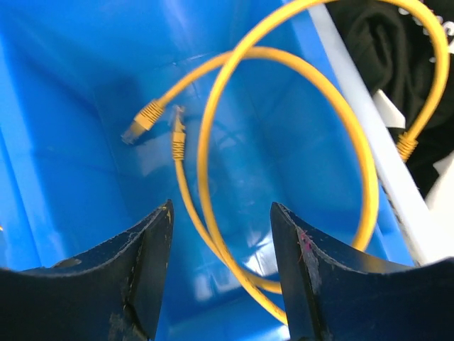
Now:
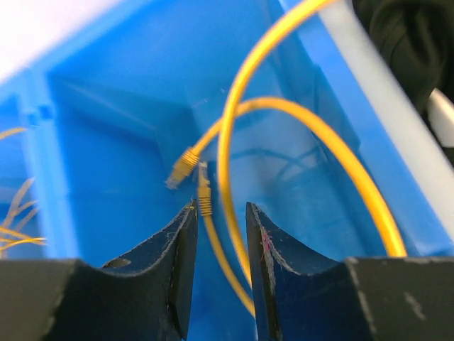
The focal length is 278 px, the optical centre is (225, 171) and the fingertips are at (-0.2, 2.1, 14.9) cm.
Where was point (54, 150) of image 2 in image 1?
[12, 97]
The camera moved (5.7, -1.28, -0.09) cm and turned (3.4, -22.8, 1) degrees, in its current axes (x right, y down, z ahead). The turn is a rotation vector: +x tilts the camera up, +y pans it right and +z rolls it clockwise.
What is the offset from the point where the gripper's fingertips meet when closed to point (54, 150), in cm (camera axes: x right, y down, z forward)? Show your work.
Same point in image 1: (12, 97)
Lens distortion: small
Corrected for the turn = (12, 97) rotated by (-3.4, 22.8, -1) degrees = (153, 128)
Shift in x = 153 − 54 = 99 px
Pixels from centre = 153 − 225 = -72 px
Depth = (focal length × move right − pixels from centre × move ahead) ÷ shift = (278 × 5.7 − (-72) × (-0.09)) ÷ 99 = (1584.6 − 6.48) ÷ 99 = 1578.12 ÷ 99 = 15.9 cm
Right of the camera = (x − centre x) × depth ÷ focal length = (54 − 225) × 15.9 ÷ 278 = -9.8 cm
Down from the camera = (y − centre y) × depth ÷ focal length = (150 − 171) × 15.9 ÷ 278 = -1.2 cm
Offset = (right, down, depth) − fingertips = (-9.8, -1.2, 15.9) − (-0.2, 2.1, 14.9) = (-9.6, -3.3, 1.0) cm
Between the fingers? no
